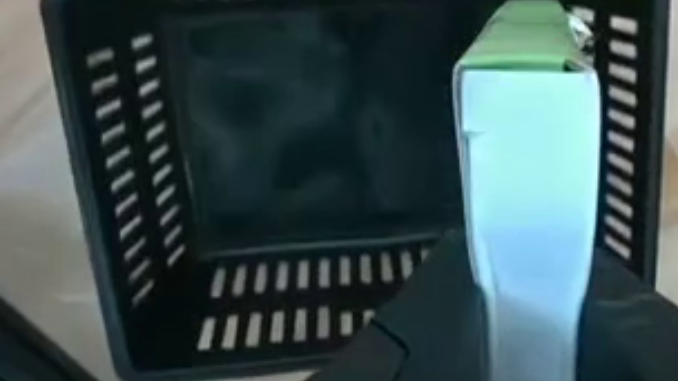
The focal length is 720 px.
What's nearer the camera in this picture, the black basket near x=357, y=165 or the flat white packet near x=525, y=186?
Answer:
The flat white packet
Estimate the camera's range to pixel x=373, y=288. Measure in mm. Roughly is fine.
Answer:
248 mm
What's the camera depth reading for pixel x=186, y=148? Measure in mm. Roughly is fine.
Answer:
253 mm
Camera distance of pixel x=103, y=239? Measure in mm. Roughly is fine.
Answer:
209 mm
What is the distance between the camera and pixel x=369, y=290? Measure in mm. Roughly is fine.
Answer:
248 mm
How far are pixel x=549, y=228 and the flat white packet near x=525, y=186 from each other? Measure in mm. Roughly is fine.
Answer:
5 mm
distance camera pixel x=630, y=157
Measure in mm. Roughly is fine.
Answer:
213 mm
